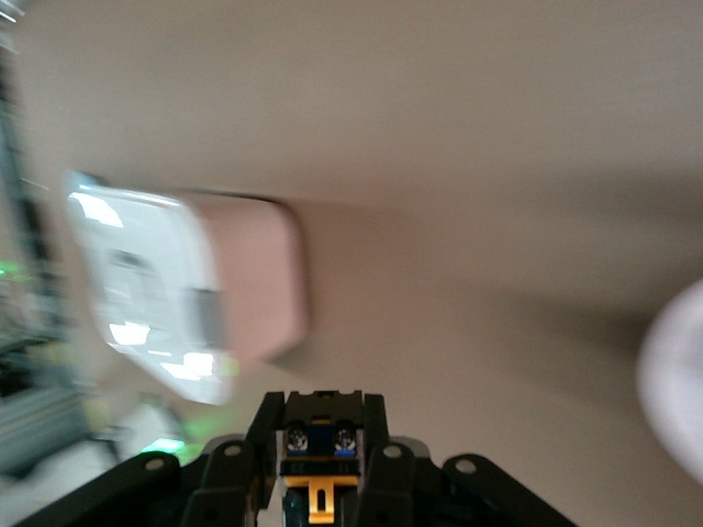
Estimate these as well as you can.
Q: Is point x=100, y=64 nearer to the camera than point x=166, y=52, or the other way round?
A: Point x=166, y=52
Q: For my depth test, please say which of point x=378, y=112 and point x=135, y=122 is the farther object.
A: Point x=135, y=122
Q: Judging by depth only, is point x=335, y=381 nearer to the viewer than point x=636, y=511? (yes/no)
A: No
